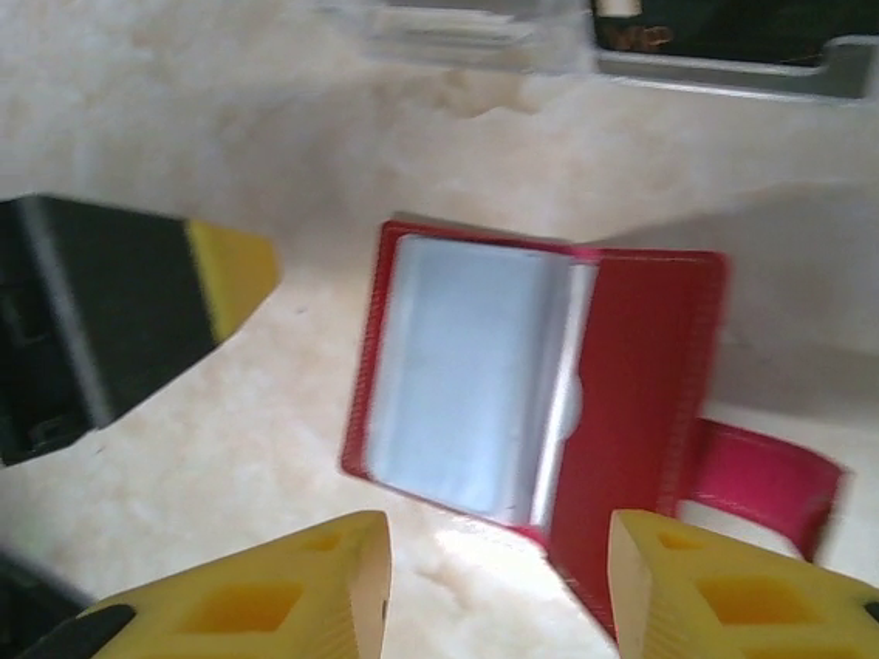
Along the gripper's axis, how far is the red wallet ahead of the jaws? Close to 116 mm.
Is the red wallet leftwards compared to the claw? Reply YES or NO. NO
